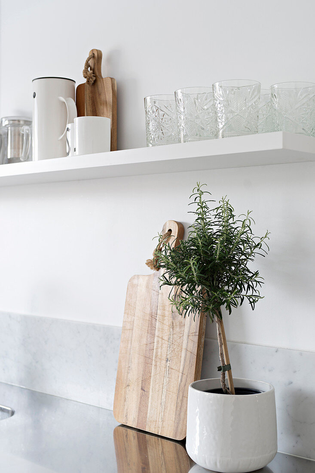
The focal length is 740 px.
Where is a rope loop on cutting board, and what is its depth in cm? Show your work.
Location: (160, 245)
Opposite edges: (150, 268), (169, 230)
Size in the image = sqrt((169 - 150)^2 + (268 - 230)^2) = 42 px
Actual size: about 8.4 cm
Distance = focal length * actual size / size in the image = 740 * 8.4 / 42 = 148.0 cm
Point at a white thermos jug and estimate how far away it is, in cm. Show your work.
Location: (52, 116)
Opposite edges: (47, 158), (56, 77)
Size in the image = sqrt((56 - 47)^2 + (158 - 77)^2) = 81 px
Actual size: about 16.9 cm
Distance = focal length * actual size / size in the image = 740 * 16.9 / 81 = 154.4 cm
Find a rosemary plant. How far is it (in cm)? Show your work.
Location: (213, 266)
Opposite edges: (203, 184), (223, 391)
Size in the image = sqrt((223 - 203)^2 + (391 - 184)^2) = 208 px
Actual size: about 36.0 cm
Distance = focal length * actual size / size in the image = 740 * 36.0 / 208 = 128.1 cm
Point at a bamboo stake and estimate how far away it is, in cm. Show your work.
Location: (227, 358)
Opposite edges: (221, 318), (233, 393)
Size in the image = sqrt((233 - 221)^2 + (393 - 318)^2) = 76 px
Actual size: about 13.2 cm
Distance = focal length * actual size / size in the image = 740 * 13.2 / 76 = 128.5 cm
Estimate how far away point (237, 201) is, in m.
1.402
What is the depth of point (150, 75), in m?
1.512
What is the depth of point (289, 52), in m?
1.332
